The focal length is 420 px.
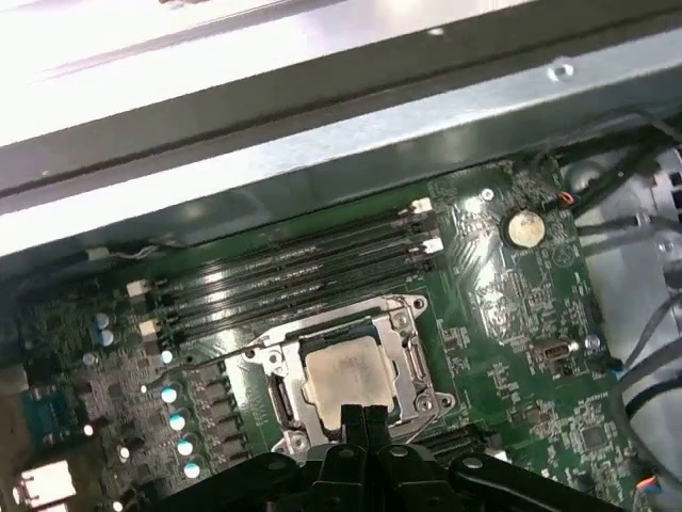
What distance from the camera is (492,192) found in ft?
0.747

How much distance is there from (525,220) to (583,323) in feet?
0.221

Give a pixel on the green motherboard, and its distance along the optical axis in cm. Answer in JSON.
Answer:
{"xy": [502, 310], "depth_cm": 23.0}

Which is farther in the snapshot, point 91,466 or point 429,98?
point 91,466

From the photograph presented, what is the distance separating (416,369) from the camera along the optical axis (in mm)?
223

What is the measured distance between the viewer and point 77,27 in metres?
0.244

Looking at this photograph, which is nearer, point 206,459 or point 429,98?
point 429,98

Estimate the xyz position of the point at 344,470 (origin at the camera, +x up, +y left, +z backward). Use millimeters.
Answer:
(-51, -2, -102)

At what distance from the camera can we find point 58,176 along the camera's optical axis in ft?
0.247

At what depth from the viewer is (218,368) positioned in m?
0.220

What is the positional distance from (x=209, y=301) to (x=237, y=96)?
16.4 centimetres

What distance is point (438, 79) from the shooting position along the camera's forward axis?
0.257 feet

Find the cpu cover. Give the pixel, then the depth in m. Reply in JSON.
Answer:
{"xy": [410, 361], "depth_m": 0.222}

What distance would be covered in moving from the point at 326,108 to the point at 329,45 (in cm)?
19.9

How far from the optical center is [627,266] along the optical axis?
247 mm

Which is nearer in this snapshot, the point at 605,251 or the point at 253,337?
the point at 253,337

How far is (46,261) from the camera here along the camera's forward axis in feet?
0.536

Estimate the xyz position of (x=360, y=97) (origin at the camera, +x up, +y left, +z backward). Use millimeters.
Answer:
(30, -4, -78)

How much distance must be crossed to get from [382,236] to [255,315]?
0.079 meters
